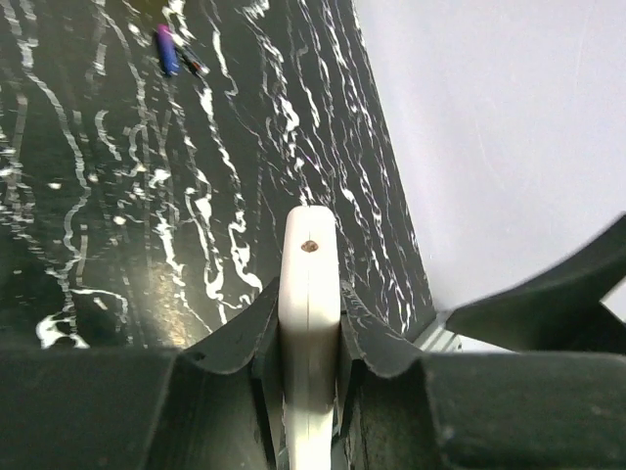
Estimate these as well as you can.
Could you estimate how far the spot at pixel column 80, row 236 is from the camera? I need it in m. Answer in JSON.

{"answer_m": 0.273}

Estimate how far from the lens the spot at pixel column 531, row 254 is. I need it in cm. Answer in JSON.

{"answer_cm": 65.1}

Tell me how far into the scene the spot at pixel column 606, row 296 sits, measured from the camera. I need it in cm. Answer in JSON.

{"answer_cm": 21.4}

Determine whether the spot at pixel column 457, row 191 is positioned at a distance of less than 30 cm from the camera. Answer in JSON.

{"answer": false}

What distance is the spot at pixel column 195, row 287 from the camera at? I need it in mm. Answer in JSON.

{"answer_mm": 336}

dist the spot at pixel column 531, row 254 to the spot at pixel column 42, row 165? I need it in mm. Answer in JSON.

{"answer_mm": 689}

